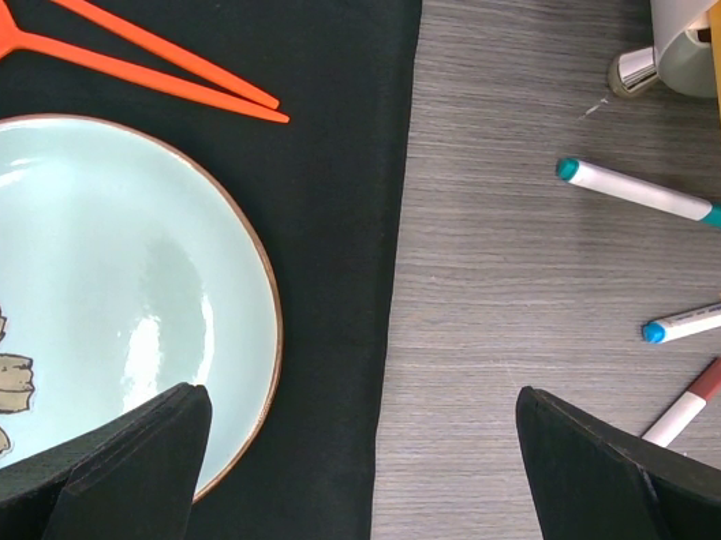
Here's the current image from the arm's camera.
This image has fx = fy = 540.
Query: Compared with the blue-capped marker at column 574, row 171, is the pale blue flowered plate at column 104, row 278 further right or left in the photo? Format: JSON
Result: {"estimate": "left"}
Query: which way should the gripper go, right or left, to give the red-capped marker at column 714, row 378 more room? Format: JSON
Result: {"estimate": "left"}
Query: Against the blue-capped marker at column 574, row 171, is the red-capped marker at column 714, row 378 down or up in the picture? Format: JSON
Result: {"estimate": "down"}
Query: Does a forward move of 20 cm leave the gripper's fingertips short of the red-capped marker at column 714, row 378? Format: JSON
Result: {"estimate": false}
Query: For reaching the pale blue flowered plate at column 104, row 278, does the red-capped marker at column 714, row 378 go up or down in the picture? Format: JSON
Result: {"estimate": "up"}
